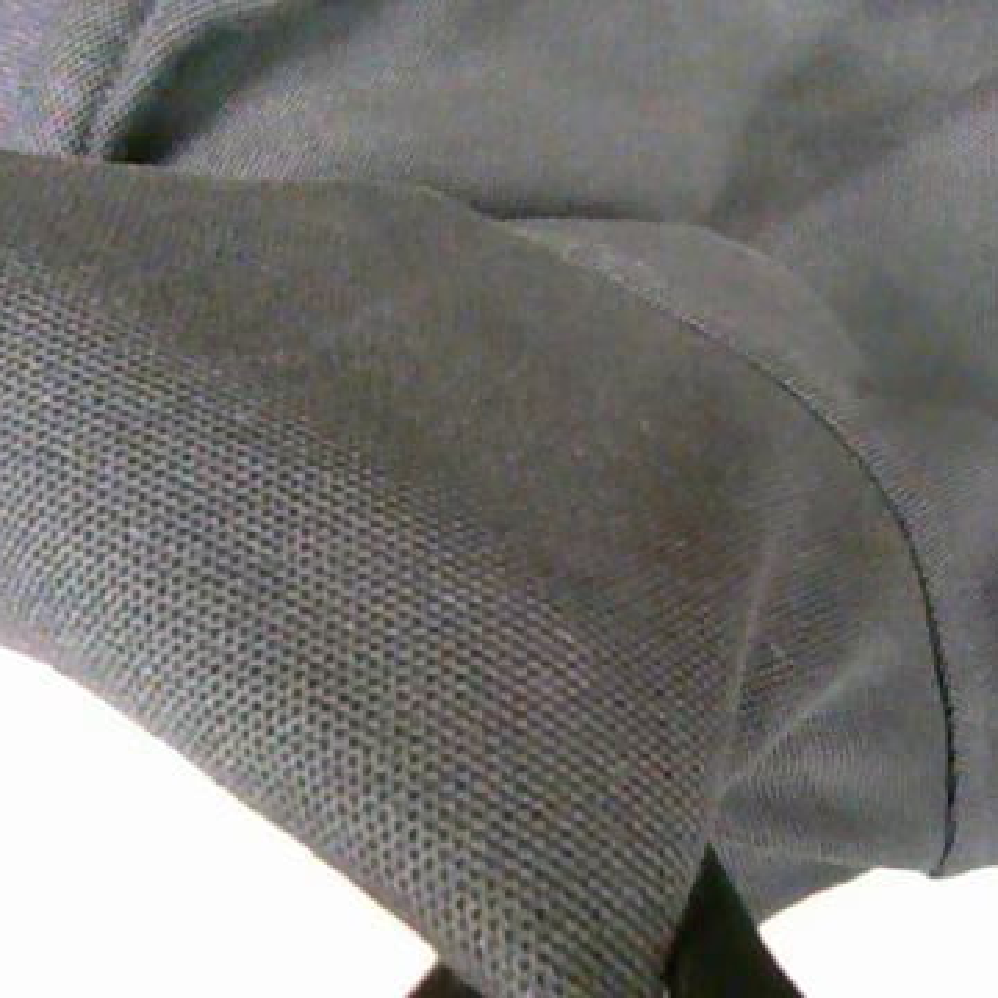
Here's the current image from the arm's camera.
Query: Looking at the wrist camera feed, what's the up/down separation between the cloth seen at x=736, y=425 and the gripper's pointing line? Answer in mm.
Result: 31 up
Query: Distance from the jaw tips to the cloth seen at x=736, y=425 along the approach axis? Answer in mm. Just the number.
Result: 34
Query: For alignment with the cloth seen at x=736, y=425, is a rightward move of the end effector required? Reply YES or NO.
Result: YES.
